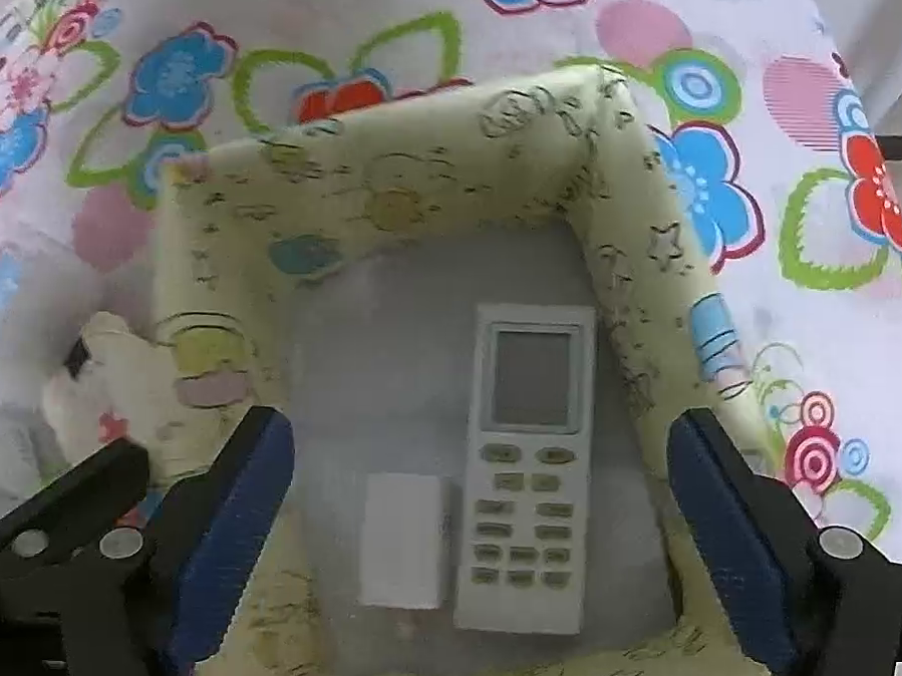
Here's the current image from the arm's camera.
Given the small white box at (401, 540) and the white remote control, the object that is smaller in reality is the small white box.
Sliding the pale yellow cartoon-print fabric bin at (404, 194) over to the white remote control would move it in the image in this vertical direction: down.
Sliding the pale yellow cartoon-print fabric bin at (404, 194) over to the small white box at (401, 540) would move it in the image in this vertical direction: down.
